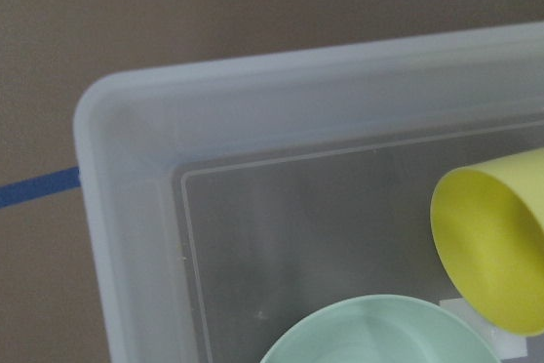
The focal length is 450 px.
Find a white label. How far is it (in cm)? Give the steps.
Location: (512, 347)
Edges: (440, 303), (525, 356)
Size in pixels = √((525 - 440)² + (356 - 303)²) = 100 px
Physical size ≈ 5.4 cm
Distance = focal length × physical size / size in pixels = 450 × 5.4 / 100 = 24.3 cm
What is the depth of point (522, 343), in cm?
23.9
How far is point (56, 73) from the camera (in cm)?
22.2
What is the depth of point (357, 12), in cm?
23.3
